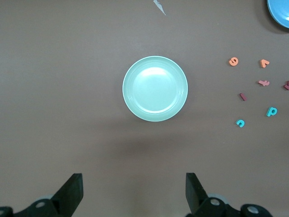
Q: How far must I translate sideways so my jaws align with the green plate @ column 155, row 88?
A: Looks like 4.1 cm right.
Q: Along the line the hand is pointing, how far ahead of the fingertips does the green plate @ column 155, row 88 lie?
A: About 39.1 cm along the axis.
